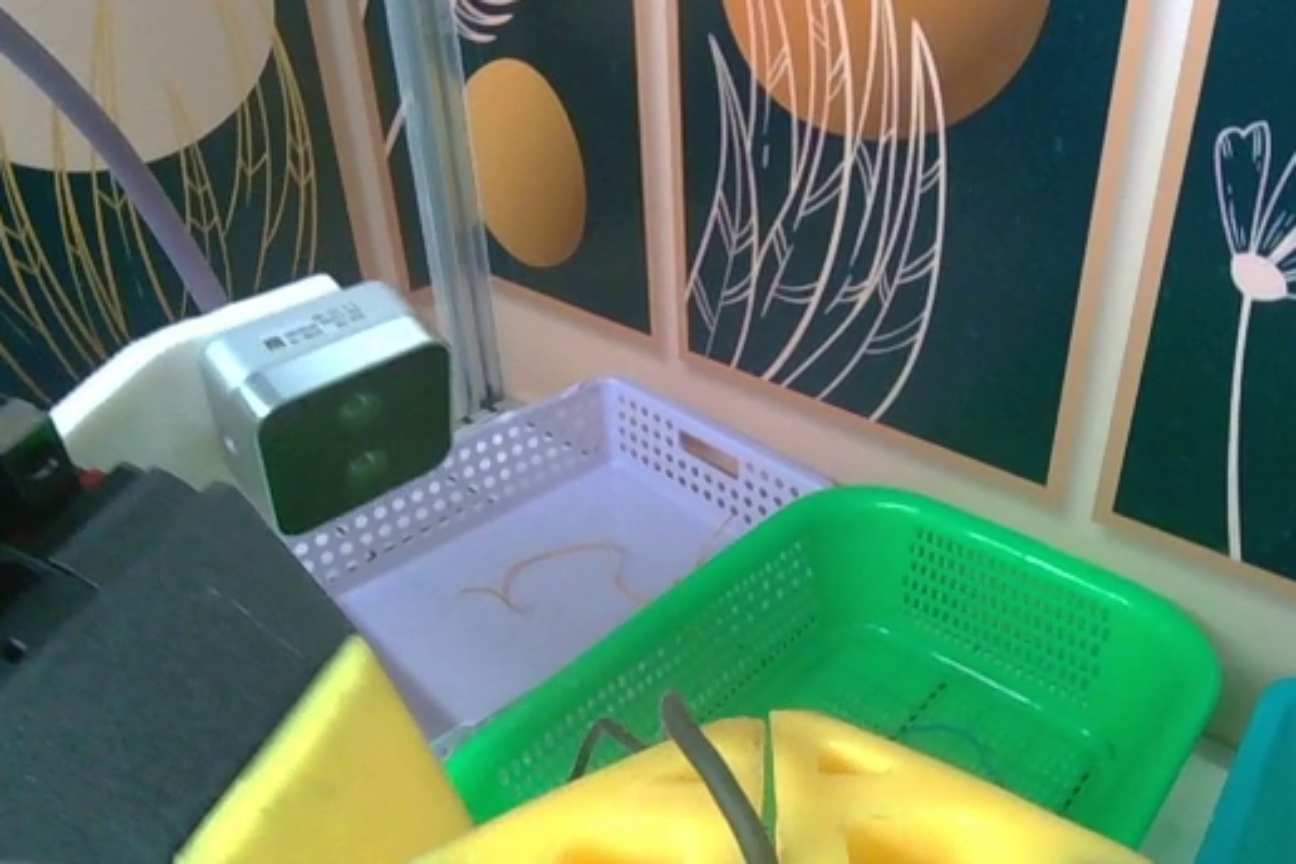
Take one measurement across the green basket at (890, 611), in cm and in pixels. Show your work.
True span ≈ 32.6 cm
Opposite edges: (587, 651), (1220, 673)
Span in the image = √((1220 − 587)² + (673 − 651)²) = 633 px
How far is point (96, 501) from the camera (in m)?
0.15
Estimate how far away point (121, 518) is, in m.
0.14
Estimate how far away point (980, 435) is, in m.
0.64
